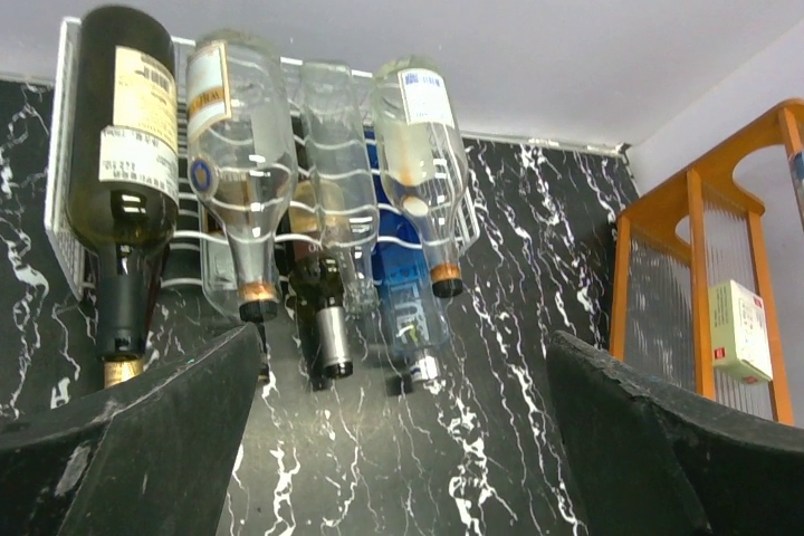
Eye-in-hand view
How far left/right must the TCP travel to sit in line with the bottle located at (124, 145)? [inches] Tell me briefly. Answer: Approximately 7.9 in to the left.
